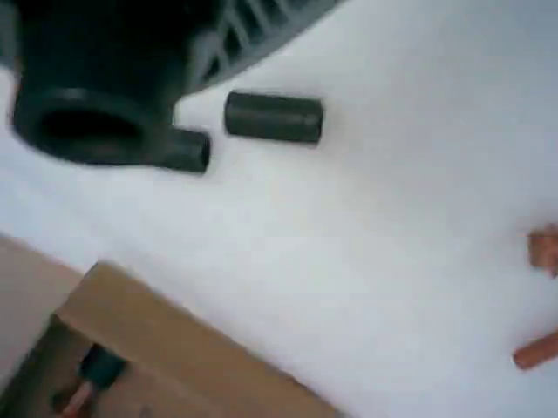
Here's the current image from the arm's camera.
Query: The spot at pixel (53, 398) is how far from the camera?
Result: 24.6cm.
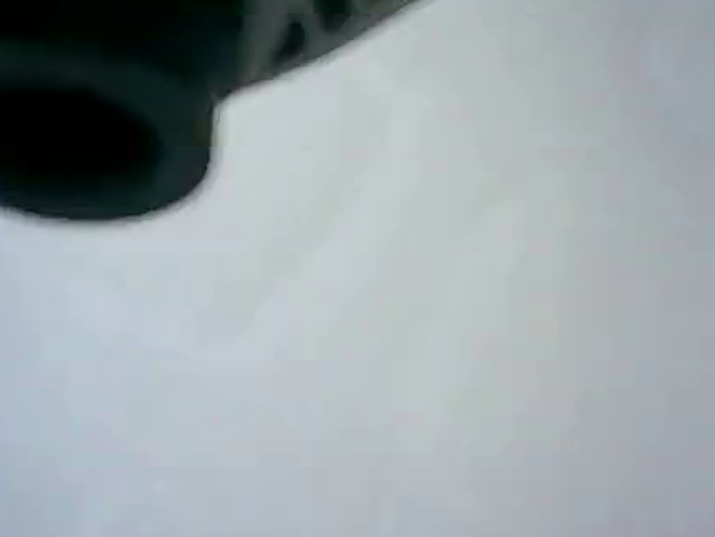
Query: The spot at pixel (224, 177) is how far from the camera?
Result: 22.3cm.
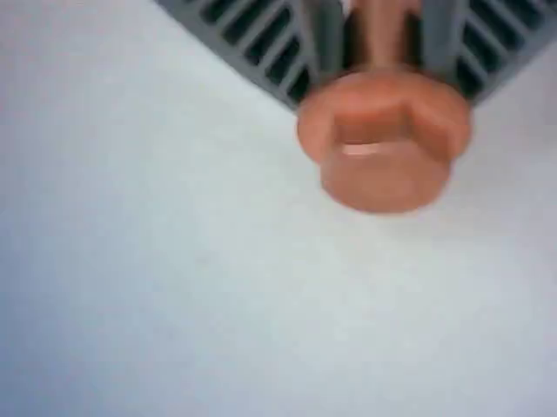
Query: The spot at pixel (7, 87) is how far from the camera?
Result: 13.9cm.
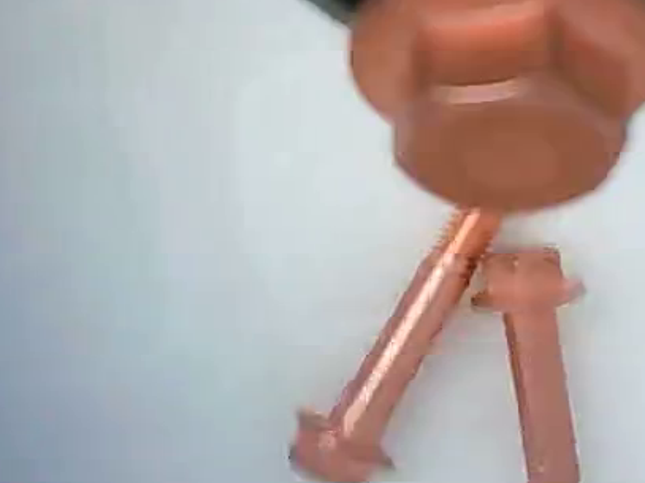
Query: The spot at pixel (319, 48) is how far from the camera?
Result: 31.4cm.
